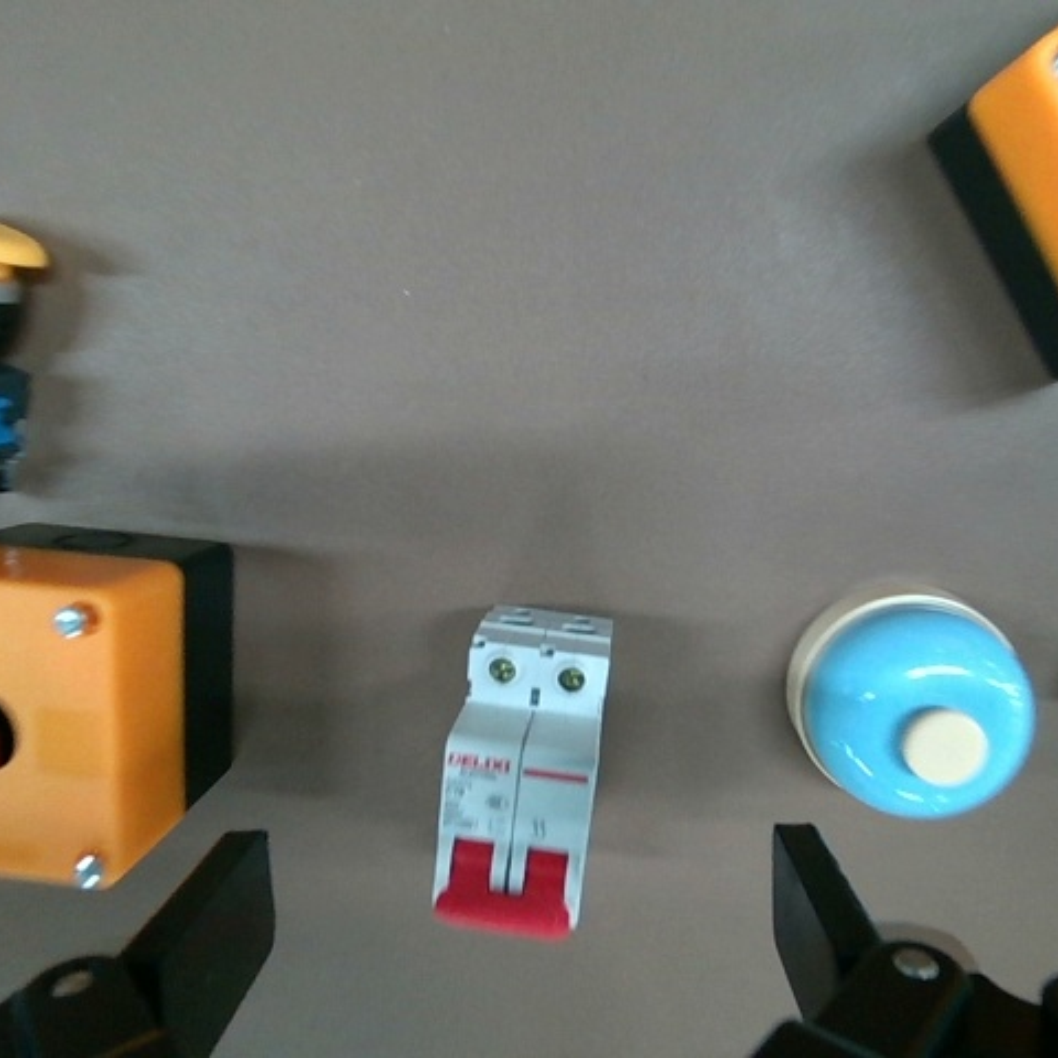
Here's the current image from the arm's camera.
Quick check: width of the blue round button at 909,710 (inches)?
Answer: To fit around the blue round button at 909,710, the fingers should spread 2.5 inches.
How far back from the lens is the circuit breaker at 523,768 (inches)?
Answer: Seen from the camera, the circuit breaker at 523,768 lies at a depth of 7.8 inches.
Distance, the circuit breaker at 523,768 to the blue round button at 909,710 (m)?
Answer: A string stretched from the circuit breaker at 523,768 to the blue round button at 909,710 would measure 0.099 metres.
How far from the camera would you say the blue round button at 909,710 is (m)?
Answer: The blue round button at 909,710 has a depth from the camera of 0.215 metres.
